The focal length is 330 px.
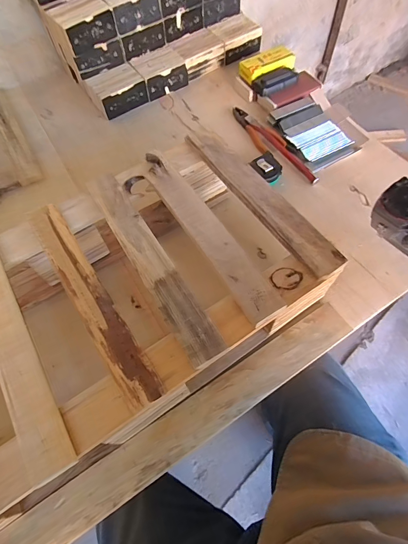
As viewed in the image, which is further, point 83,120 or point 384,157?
point 83,120

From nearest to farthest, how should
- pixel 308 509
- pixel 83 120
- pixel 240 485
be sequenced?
pixel 308 509
pixel 83 120
pixel 240 485

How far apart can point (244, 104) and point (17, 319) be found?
69.9cm

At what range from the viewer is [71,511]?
426 mm

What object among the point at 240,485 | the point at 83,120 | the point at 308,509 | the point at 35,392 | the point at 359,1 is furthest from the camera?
the point at 359,1

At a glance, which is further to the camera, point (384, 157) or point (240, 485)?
point (240, 485)

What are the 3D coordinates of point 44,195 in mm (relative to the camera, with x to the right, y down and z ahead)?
(-342, -163, 706)

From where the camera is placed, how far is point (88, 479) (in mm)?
439

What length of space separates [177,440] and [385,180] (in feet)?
2.065

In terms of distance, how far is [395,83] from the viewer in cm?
166.8

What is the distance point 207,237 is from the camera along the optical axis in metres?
0.467

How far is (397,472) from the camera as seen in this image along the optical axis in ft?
1.517

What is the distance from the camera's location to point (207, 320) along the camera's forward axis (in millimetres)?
417

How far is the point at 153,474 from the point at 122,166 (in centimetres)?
59.9

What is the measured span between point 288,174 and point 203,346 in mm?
462

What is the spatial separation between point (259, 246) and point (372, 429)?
360 mm

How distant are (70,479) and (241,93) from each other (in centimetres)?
87.0

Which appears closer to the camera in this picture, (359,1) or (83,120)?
(83,120)

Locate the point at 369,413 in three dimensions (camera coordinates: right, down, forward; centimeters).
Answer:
(27.8, 23.7, 55.2)

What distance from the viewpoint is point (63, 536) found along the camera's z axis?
41.2 centimetres

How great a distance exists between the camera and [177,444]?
0.462 metres

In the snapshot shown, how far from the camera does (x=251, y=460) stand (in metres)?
0.972

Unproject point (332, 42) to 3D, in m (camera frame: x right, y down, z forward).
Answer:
(0.528, -0.939, 1.346)
